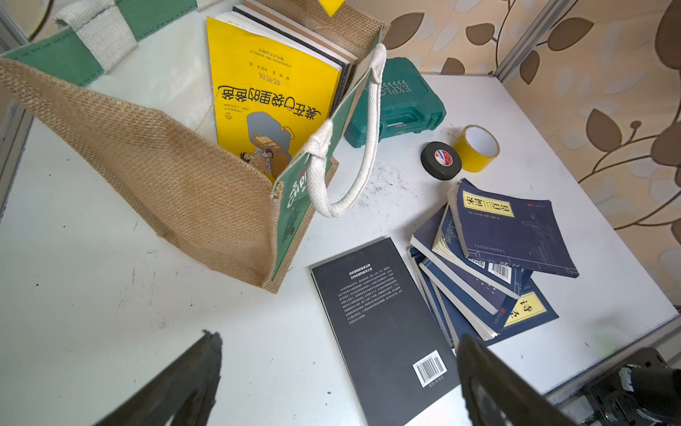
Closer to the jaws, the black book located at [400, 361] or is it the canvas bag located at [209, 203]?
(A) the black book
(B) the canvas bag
B
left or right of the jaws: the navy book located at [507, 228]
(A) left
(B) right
B
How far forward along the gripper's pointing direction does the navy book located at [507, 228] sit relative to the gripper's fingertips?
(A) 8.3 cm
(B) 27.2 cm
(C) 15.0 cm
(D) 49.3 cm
B
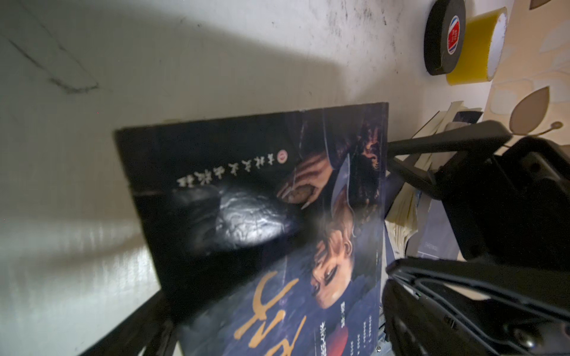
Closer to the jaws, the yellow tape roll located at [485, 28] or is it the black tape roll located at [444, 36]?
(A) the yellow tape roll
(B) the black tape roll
B
